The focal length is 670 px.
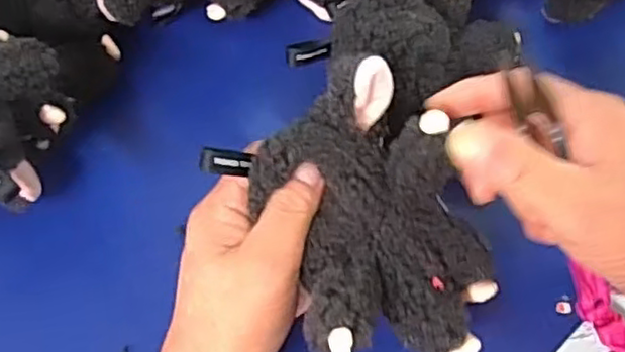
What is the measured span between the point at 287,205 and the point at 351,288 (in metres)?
0.051

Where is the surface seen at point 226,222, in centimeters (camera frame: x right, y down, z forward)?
(-4.0, 2.2, 31.8)

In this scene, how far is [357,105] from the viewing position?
12.28 inches

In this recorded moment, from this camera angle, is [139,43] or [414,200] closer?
[414,200]

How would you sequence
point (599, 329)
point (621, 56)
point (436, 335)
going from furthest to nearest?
1. point (621, 56)
2. point (599, 329)
3. point (436, 335)

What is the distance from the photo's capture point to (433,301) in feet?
0.989

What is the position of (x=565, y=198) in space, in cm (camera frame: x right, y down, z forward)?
(10.2, 0.9, 26.2)

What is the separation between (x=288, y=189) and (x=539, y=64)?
22.2 centimetres

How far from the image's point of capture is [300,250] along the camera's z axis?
0.312 metres

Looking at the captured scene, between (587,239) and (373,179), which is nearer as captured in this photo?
(587,239)

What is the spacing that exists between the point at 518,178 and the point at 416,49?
0.128 metres

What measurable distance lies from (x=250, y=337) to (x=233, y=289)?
2.3 centimetres

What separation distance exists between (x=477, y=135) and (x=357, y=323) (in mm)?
93

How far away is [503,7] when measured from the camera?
45.4 centimetres

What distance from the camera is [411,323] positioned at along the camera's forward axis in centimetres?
29.9

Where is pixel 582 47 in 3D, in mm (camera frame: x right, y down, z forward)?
(181, -86, 439)

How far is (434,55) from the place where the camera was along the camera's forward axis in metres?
0.378

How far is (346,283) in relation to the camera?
0.962 feet

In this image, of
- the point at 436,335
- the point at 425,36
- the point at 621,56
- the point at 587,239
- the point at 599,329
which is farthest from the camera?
the point at 621,56

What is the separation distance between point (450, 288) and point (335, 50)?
154mm

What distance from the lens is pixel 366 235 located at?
309 millimetres

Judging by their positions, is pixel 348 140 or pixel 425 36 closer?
pixel 348 140

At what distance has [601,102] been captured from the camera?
0.283 metres
